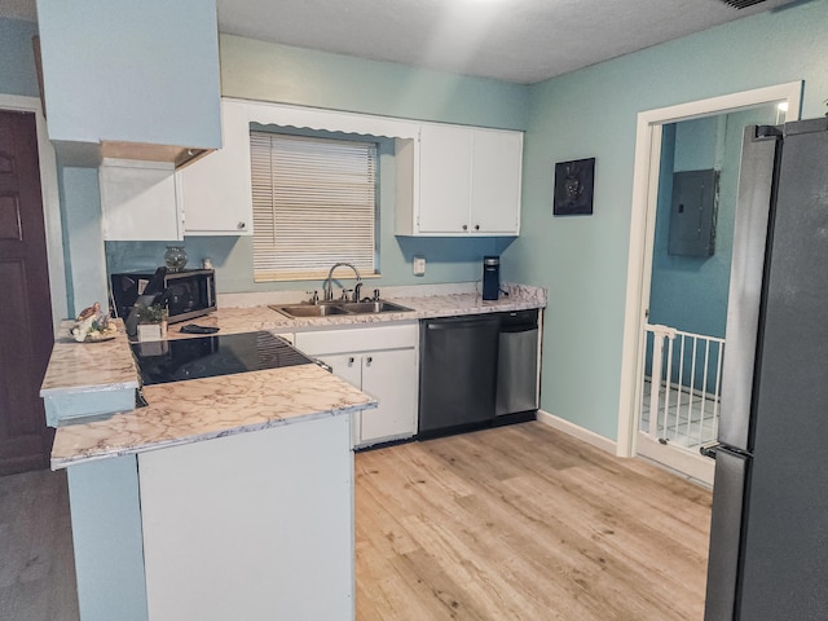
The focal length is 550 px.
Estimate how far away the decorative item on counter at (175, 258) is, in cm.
309.8
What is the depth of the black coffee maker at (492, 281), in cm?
409.4
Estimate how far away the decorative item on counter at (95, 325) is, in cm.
213.3
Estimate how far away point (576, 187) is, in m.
3.674
